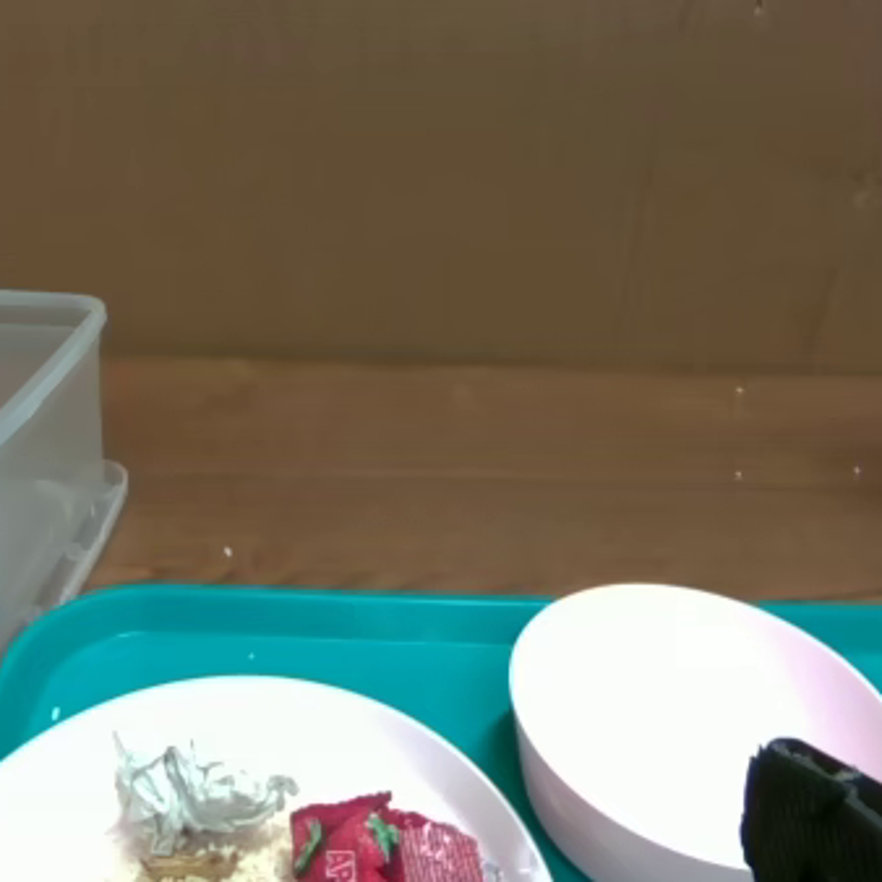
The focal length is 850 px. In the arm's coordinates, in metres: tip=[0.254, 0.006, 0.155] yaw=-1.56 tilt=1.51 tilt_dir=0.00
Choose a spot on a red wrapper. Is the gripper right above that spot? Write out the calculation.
Red wrapper: at (395, 870)
Going straight down, the gripper lands: below the image
Gap right in the image ≈ 0.020 m
Gap up in the image ≈ 0.075 m
Image right, in the arm's axes = (cos(yaw), sin(yaw)) = (cos(-1.56), sin(-1.56)) = (0.011, -1.000)
Image up, in the arm's axes = (-sin(yaw), cos(yaw)) = (1.000, 0.011)
Move = gap right × image right + gap up × image up = 0.020 × (0.011, -1.000) + 0.075 × (1.000, 0.011) = (0.075, -0.019) m
Goal = tip + move = (0.254, 0.006) + (0.075, -0.019) = (0.329, -0.013) m
Length of the move = √(0.075² + (-0.019)²) = 0.077 m
Lined up (within 0.02 m)? 0.077 ≥ 0.02, so no
